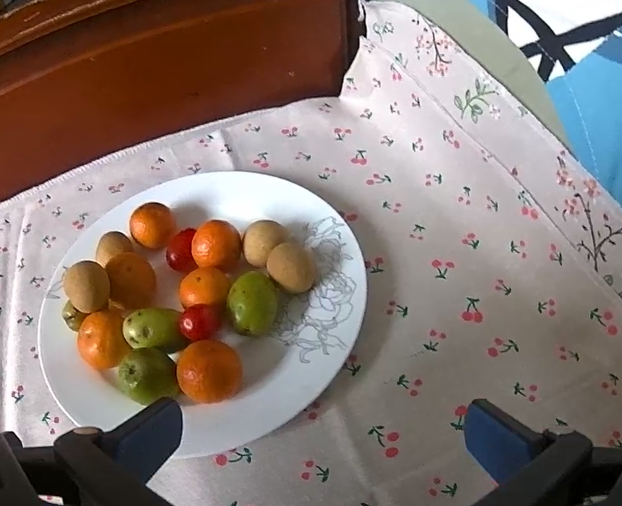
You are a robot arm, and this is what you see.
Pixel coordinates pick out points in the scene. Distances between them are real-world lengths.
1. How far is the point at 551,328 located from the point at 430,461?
Approx. 10.8cm.
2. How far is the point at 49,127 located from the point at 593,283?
Approx. 40.8cm.
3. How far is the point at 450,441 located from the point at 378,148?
Approx. 23.3cm.
